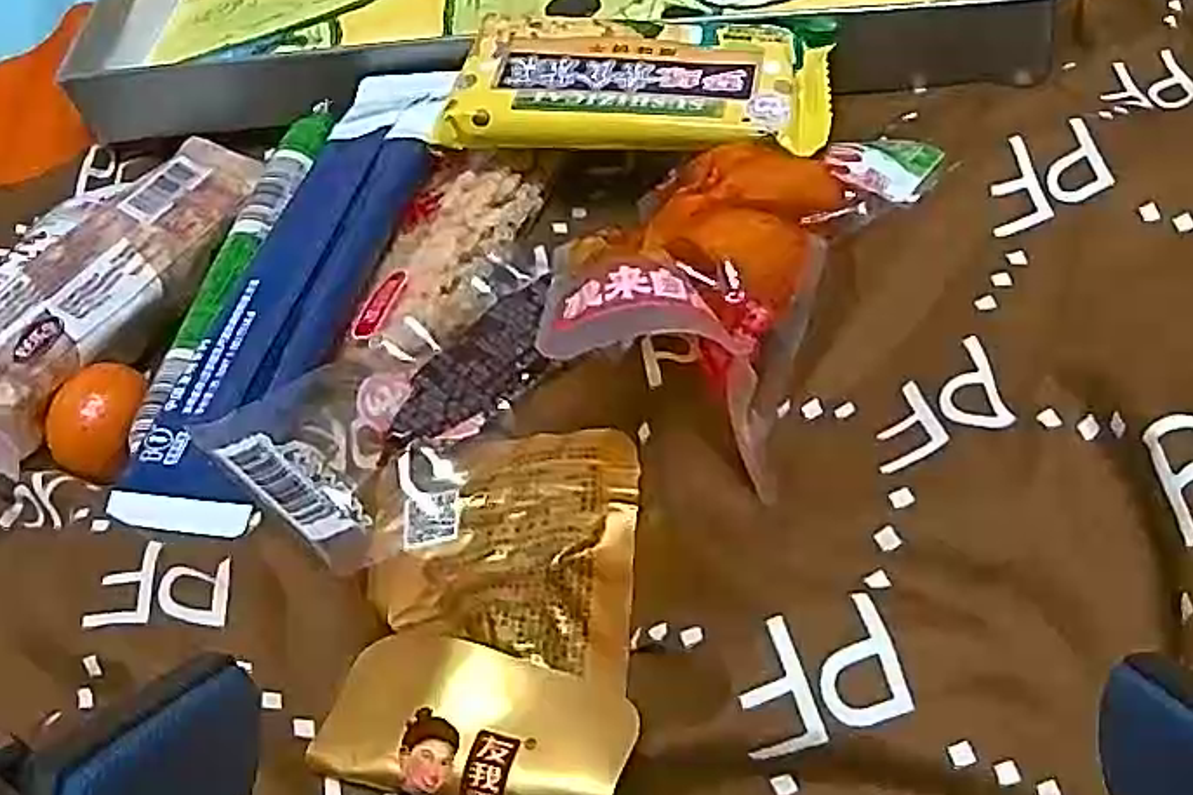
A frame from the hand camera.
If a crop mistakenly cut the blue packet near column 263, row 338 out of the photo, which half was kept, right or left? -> right
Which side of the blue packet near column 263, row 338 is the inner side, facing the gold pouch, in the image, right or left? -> right
